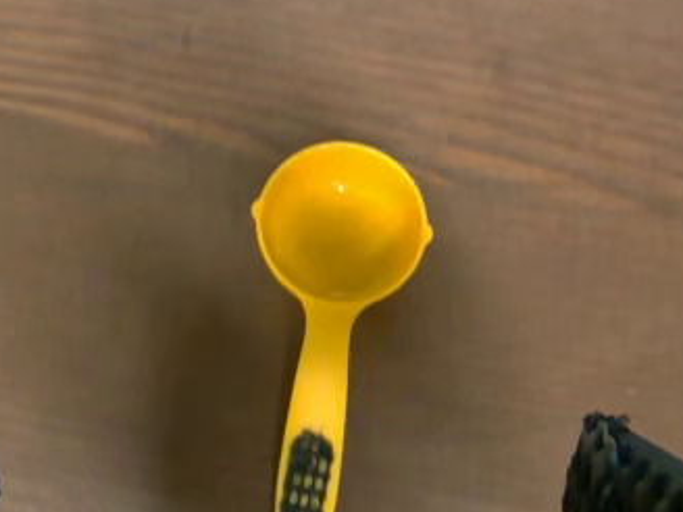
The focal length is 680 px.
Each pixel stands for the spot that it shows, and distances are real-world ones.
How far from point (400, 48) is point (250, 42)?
73mm

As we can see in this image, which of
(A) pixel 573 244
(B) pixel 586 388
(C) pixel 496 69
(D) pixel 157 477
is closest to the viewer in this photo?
(D) pixel 157 477

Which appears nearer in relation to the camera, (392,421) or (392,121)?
(392,421)

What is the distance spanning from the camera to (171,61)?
0.313 metres

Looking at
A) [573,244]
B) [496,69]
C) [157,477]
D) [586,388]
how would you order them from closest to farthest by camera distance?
[157,477]
[586,388]
[573,244]
[496,69]

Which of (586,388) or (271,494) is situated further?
(586,388)

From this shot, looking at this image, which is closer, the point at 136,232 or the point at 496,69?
the point at 136,232

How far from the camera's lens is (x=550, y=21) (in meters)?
0.349

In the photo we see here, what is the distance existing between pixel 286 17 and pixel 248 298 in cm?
14.8

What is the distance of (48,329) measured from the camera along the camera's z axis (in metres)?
0.258

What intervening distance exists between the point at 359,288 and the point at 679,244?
5.86 inches

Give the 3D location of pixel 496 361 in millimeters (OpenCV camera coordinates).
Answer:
(60, 41, 275)

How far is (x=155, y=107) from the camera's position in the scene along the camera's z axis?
30.2cm

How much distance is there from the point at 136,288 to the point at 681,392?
22.1cm

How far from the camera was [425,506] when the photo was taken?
0.251 metres

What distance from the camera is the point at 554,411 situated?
0.887 ft

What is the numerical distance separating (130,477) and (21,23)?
220 mm

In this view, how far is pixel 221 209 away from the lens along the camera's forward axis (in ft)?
0.939

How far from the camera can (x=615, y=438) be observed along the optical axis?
98 millimetres

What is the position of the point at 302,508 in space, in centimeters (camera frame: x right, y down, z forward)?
(-1.4, 8.7, 23.6)

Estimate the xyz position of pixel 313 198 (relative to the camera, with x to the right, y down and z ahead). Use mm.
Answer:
(-12, -23, 270)

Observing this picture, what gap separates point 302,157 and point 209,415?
0.104m

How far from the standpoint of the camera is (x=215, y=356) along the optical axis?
0.262m
